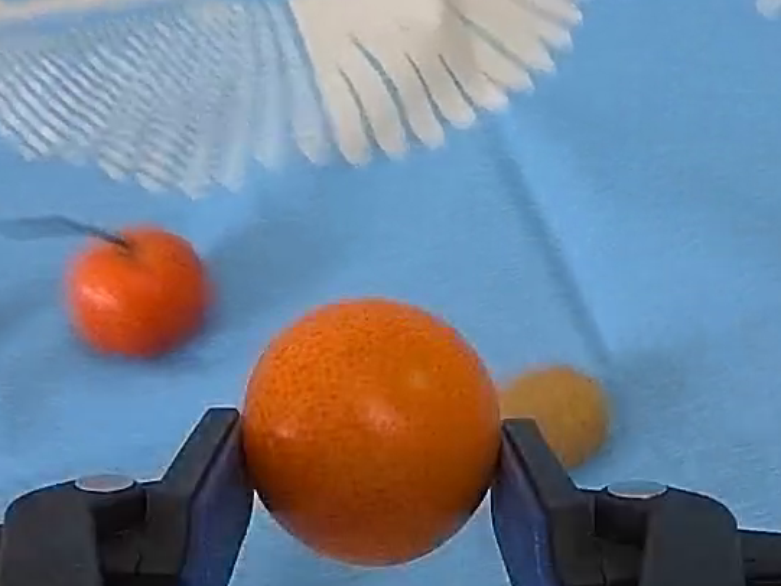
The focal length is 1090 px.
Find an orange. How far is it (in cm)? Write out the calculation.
Location: (365, 407)
Opposite edges: (371, 300), (371, 565)
Size in the image = 565 - 300 = 265 px
Real size ≈ 3.2 cm
Distance from the camera = focal length × real size / size in the image = 1090 × 3.2 / 265 = 13.2 cm
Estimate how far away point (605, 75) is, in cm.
36.7
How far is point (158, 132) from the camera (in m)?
0.375
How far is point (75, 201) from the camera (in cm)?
35.0
